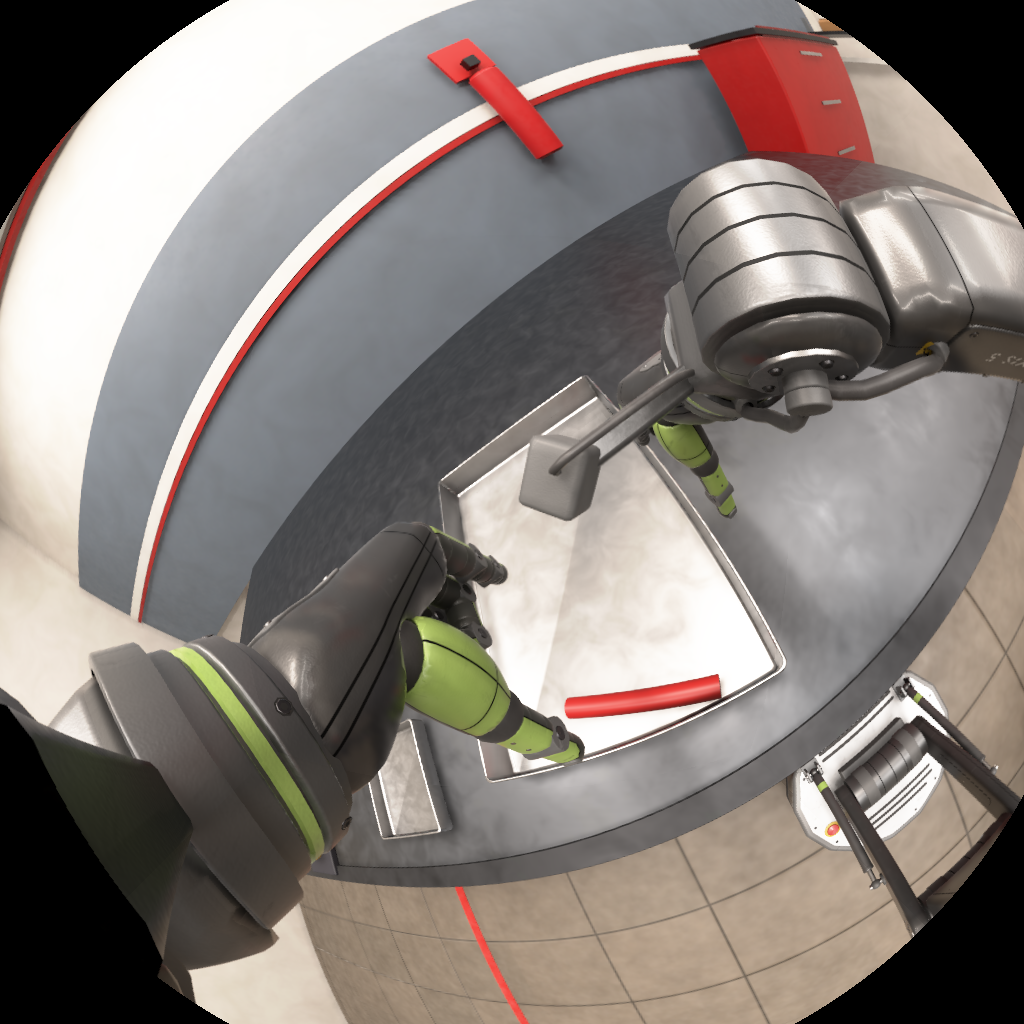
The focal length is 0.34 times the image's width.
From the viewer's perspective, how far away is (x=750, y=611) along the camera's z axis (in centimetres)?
31.1

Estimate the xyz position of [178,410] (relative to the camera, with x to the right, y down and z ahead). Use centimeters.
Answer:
(-177.1, -53.9, 121.9)

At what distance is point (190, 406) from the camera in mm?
1233

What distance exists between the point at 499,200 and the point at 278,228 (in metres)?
1.01

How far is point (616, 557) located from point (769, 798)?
1097 millimetres

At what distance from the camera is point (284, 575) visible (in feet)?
4.06

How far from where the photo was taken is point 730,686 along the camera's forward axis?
29.6 cm

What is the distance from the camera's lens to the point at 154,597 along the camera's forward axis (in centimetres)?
180.0

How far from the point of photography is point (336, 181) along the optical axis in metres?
0.89

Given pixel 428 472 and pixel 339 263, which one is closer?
pixel 428 472

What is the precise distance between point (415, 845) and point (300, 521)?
1.39m

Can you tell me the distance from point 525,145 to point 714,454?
1.79 metres

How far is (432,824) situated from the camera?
0.39m

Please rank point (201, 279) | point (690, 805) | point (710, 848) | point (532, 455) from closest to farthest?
point (532, 455)
point (690, 805)
point (710, 848)
point (201, 279)

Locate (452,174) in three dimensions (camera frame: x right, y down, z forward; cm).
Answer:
(-26.4, -149.6, 103.7)

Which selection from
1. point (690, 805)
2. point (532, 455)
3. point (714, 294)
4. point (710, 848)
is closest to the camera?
point (714, 294)

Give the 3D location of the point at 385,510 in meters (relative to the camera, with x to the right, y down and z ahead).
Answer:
(-0.343, -0.004, 0.916)

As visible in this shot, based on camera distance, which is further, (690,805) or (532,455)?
(690,805)

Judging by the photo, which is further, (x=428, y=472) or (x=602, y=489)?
(x=428, y=472)

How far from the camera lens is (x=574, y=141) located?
3.327 feet

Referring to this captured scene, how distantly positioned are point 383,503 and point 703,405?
92.2 centimetres

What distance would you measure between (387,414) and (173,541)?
6.463ft

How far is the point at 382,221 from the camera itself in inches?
43.36
